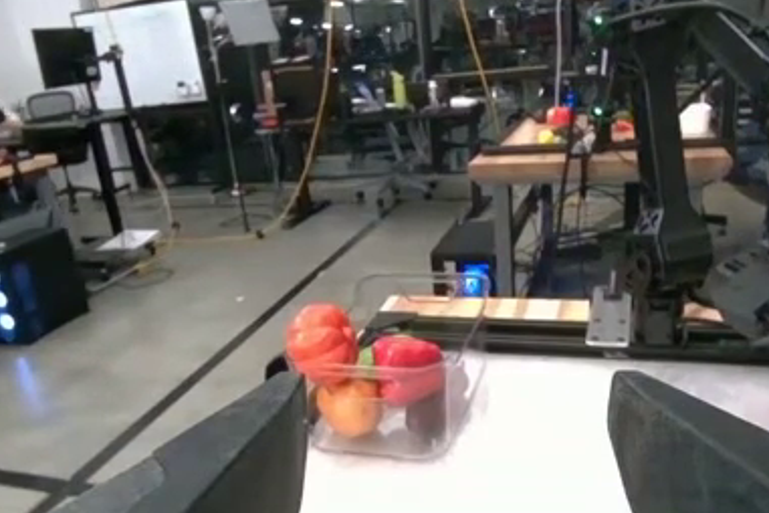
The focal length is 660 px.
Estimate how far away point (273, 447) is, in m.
0.084
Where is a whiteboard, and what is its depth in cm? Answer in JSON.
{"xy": [146, 29], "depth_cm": 447.9}
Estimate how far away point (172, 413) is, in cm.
248.1
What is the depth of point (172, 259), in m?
4.313
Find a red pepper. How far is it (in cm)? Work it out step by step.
Location: (402, 352)
Edge pixels: (404, 335), (416, 401)
Apparent size = √((416 - 404)² + (401 - 335)²) = 67 px
Physical size ≈ 7.3 cm
Depth = focal length × physical size / apparent size = 660 × 7.3 / 67 = 71.9 cm
